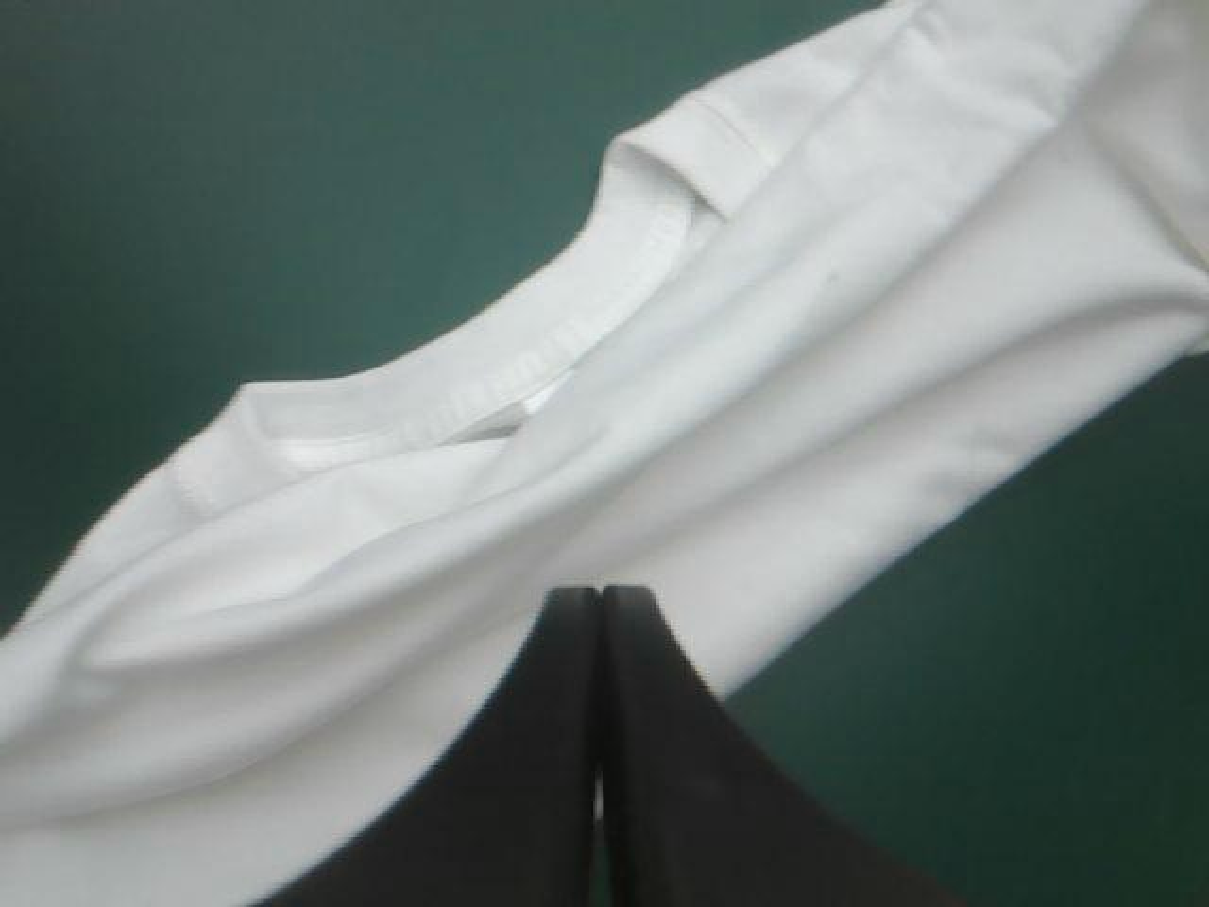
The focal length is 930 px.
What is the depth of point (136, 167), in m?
0.254
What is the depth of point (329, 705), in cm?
22.6
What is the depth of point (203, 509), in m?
0.234
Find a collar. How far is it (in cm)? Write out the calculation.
Location: (471, 390)
Opposite edges: (206, 510), (695, 189)
Size in pixels = √((695 - 206)² + (510 - 189)²) = 585 px
Real size ≈ 15.8 cm
Depth = focal length · real size / size in pixels = 930 · 15.8 / 585 = 25.1 cm
